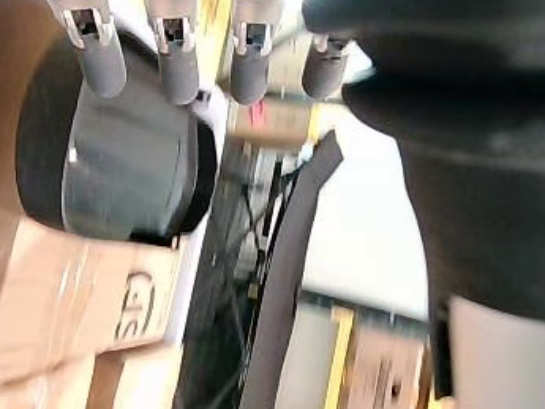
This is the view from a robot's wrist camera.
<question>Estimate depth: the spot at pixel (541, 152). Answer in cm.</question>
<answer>Roughly 5.1 cm.</answer>
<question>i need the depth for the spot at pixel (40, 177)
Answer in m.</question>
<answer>I'd say 0.257 m.</answer>
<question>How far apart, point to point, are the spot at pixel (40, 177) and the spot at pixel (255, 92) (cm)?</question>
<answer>roughly 14.7 cm</answer>
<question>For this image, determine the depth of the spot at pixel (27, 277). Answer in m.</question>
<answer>It's roughly 0.287 m from the lens.</answer>
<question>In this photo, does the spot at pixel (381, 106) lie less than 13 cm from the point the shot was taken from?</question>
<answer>Yep</answer>
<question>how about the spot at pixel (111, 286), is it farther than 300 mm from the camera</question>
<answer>Yep</answer>
